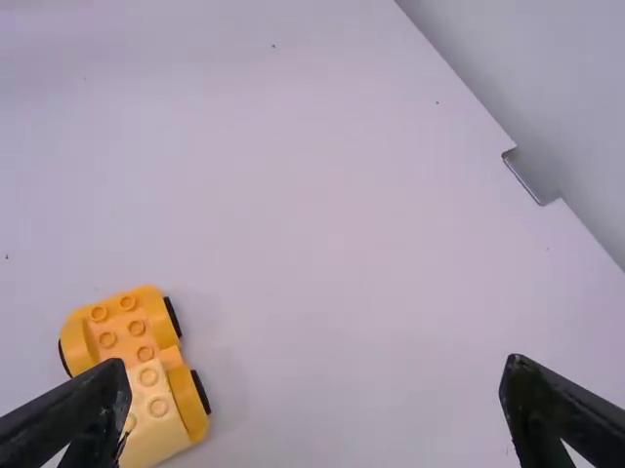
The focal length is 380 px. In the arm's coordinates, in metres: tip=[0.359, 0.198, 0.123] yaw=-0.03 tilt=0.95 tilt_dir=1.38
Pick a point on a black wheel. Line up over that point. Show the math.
Black wheel: at (168, 302)
Where the gripper would land: (260, 414)
Offset right in the image ≈ -0.062 m
Offset up in the image ≈ 0.060 m
Image right, in the arm's axes = (cos(yaw), sin(yaw)) = (cos(-0.03), sin(-0.03)) = (1.000, -0.030)
Image up, in the arm's axes = (-sin(yaw), cos(yaw)) = (0.030, 1.000)
Move = offset right · image right + offset up · image up = -0.062 · (1.000, -0.030) + 0.060 · (0.030, 1.000) = (-0.060, 0.062) m
Goal = tip + move = (0.359, 0.198) + (-0.060, 0.062) = (0.299, 0.260) m
Distance to move = √((-0.060)² + 0.062²) = 0.086 m
Already lined up (within 0.02 m)? 0.086 ≥ 0.02, so no
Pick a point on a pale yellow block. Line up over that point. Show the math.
Pale yellow block: at (159, 436)
Where the gripper would land: (260, 414)
Offset right in the image ≈ -0.053 m
Offset up in the image ≈ -0.013 m
Image right, in the arm's axes = (cos(yaw), sin(yaw)) = (cos(-0.03), sin(-0.03)) = (1.000, -0.030)
Image up, in the arm's axes = (-sin(yaw), cos(yaw)) = (0.030, 1.000)
Move = offset right · image right + offset up · image up = -0.053 · (1.000, -0.030) + (-0.013) · (0.030, 1.000) = (-0.053, -0.011) m
Goal = tip + move = (0.359, 0.198) + (-0.053, -0.011) = (0.306, 0.187) m
Distance to move = √((-0.053)² + (-0.011)²) = 0.054 m
Already lined up (within 0.02 m)? 0.054 ≥ 0.02, so no
